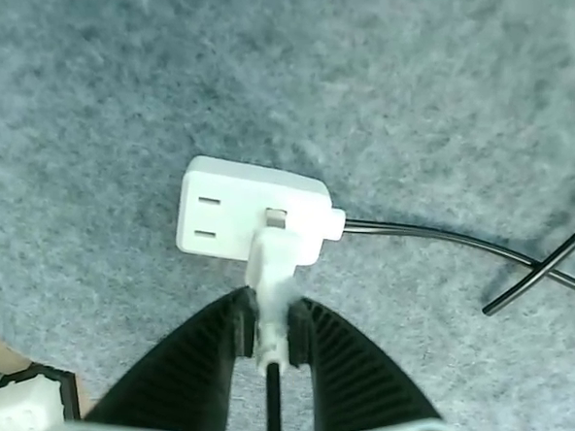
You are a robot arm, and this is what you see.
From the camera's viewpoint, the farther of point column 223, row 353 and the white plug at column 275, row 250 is the white plug at column 275, row 250.
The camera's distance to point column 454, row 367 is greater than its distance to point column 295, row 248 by 102 mm.
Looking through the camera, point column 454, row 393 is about 250 mm away.
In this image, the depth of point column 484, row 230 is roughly 197 mm.
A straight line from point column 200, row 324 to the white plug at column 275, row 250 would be 35 mm long.
